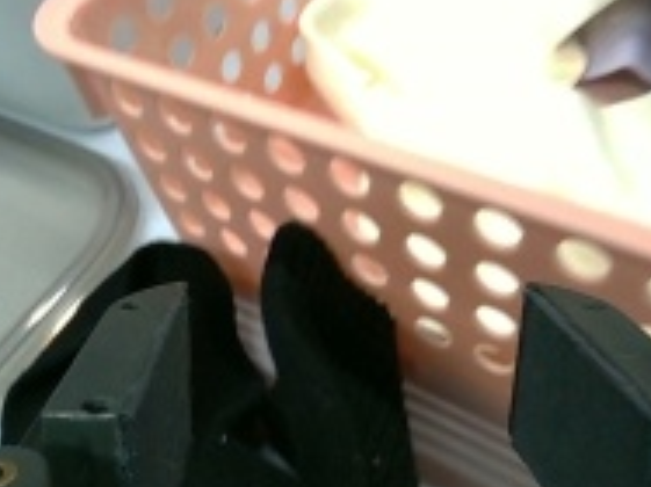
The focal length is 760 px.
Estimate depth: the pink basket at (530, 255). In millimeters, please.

It's roughly 131 mm from the lens.

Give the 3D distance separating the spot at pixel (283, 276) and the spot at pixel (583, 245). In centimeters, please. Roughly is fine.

Roughly 7 cm.

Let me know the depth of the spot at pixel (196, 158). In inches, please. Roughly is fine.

The spot at pixel (196, 158) sits about 7 in away.

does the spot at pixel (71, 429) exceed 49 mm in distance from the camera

yes

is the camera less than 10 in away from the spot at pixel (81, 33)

yes

